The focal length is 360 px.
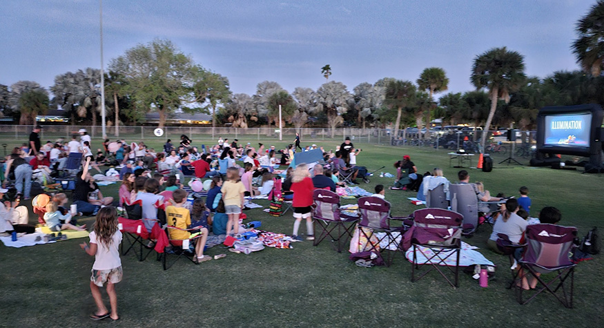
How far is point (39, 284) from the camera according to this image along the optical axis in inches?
194

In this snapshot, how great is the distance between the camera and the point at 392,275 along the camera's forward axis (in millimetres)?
5328

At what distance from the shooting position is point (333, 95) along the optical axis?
5766cm

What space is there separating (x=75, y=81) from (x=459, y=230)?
56.5 meters

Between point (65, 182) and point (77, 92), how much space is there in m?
44.8

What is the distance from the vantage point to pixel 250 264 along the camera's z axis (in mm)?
5715

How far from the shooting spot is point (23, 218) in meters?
7.06

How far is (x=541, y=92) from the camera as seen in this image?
114ft

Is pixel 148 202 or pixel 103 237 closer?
pixel 103 237

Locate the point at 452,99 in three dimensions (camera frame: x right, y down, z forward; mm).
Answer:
(19275, -8223, 45906)

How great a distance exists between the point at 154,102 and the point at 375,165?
37918 millimetres

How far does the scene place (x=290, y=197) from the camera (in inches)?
372

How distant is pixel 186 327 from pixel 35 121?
175 ft

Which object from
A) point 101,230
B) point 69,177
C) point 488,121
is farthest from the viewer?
point 488,121

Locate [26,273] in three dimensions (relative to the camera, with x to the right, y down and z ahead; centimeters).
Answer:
(-408, 162, 531)

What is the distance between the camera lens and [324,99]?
5819 centimetres

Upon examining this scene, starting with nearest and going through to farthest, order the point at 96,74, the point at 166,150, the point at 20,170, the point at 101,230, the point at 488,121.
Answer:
1. the point at 101,230
2. the point at 20,170
3. the point at 166,150
4. the point at 488,121
5. the point at 96,74

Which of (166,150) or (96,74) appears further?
(96,74)

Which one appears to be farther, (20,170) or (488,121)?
(488,121)

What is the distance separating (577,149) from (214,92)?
43872mm

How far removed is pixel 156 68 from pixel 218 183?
4626 cm

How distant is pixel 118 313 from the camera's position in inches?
165

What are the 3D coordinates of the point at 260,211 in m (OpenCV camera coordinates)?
(-1.07, 1.23, 9.24)
